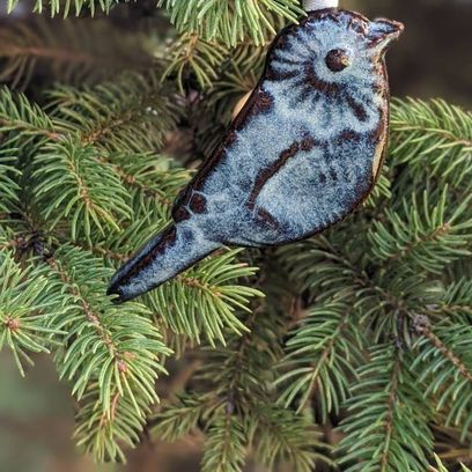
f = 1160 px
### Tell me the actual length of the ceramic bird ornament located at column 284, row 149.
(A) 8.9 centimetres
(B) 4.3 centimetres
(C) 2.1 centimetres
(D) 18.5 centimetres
A

